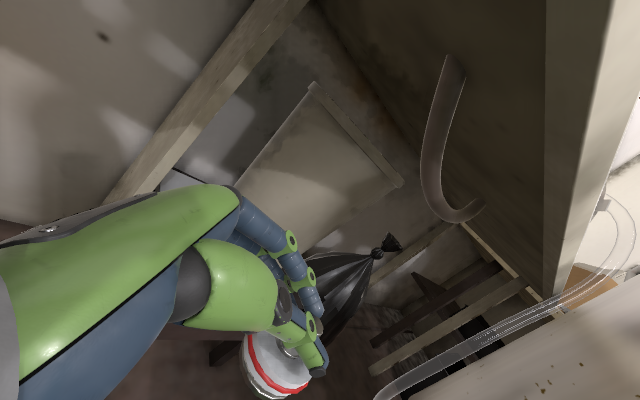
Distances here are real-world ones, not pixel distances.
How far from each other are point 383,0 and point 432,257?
1.73 m

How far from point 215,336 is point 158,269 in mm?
634

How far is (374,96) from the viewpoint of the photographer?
29.11 inches

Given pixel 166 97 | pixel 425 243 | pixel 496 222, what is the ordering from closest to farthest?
pixel 166 97 → pixel 496 222 → pixel 425 243

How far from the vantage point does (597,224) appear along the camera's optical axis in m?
1.76

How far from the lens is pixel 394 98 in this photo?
1.957ft

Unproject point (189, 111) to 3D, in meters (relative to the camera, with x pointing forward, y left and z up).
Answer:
(0.464, 0.243, 0.165)

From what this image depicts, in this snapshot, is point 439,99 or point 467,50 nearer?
point 467,50

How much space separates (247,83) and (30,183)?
55.7 centimetres

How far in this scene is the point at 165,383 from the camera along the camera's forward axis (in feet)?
2.08

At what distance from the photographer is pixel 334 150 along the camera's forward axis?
1.492ft

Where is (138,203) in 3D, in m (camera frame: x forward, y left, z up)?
(0.077, 0.056, -0.001)

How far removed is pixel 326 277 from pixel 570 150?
72.9cm

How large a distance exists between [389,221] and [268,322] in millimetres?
1180

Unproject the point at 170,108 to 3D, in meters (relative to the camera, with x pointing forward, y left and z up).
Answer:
(0.578, 0.346, 0.212)

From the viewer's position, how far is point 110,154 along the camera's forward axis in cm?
59.9

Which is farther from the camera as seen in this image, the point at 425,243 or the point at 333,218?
the point at 425,243

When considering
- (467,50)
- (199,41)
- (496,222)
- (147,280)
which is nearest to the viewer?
(147,280)

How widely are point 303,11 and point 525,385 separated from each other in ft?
3.12

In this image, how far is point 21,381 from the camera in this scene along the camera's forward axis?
0.04 m

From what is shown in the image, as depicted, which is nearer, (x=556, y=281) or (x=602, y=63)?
(x=602, y=63)

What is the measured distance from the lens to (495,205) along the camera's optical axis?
56.1 centimetres

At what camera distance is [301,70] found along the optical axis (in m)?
0.62
